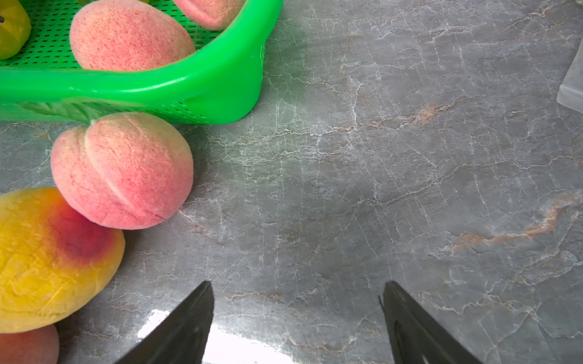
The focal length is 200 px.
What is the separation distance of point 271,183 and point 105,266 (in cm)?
12.6

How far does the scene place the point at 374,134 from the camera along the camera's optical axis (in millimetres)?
177

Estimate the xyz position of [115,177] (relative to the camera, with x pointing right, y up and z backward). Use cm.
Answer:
(-10.3, 0.0, -11.7)

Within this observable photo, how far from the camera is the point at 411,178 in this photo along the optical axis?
0.166 m

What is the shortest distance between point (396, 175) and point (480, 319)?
0.107 metres

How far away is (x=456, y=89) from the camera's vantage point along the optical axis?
0.597ft

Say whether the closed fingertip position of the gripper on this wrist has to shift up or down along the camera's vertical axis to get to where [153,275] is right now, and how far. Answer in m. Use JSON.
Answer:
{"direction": "down", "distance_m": 0.022}

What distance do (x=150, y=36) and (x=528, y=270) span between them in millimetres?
304

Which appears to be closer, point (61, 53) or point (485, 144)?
point (485, 144)

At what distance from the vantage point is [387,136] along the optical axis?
0.176 metres

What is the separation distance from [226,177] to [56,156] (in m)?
0.099

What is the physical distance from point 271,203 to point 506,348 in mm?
184

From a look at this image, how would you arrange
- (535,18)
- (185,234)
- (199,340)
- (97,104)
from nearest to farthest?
1. (199,340)
2. (97,104)
3. (185,234)
4. (535,18)

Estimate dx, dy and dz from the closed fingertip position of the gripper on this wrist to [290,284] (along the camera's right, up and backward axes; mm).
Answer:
(-4, -24, -59)

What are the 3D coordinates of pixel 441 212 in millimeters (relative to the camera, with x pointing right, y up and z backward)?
(113, -25, -159)

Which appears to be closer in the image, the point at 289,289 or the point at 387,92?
the point at 289,289

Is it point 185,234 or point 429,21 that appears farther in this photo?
point 429,21

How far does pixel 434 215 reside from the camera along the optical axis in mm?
158

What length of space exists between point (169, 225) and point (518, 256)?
0.268 m

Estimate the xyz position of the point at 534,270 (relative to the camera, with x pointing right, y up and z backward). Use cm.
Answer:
(17.0, -6.2, -14.5)

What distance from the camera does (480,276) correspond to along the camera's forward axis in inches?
5.77

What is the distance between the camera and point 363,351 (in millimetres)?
141

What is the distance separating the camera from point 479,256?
5.89 inches

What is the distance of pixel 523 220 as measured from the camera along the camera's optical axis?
153 millimetres

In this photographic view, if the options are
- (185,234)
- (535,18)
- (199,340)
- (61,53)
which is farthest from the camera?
(61,53)

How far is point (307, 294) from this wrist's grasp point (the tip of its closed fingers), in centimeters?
6.4

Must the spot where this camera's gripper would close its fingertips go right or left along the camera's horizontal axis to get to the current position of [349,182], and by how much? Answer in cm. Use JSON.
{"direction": "right", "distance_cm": 4.4}
